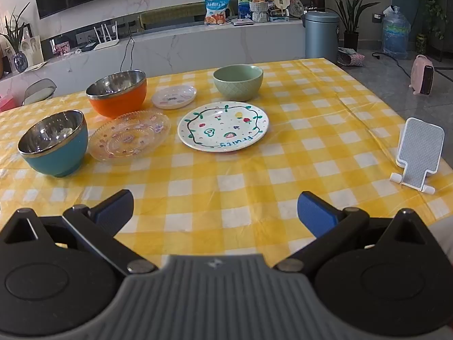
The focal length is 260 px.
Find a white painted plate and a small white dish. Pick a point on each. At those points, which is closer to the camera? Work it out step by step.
White painted plate: pixel (224, 126), depth ≈ 41.5 cm
Small white dish: pixel (174, 97), depth ≈ 53.7 cm
Compare the depths: 41.5 < 53.7
Answer: white painted plate
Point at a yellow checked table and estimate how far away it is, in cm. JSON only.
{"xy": [288, 141], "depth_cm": 36.9}
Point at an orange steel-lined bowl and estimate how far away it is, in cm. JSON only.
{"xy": [118, 93], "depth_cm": 43.2}
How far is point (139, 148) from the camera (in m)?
0.391
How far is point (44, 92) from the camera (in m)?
1.359
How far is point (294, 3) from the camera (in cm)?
174.6
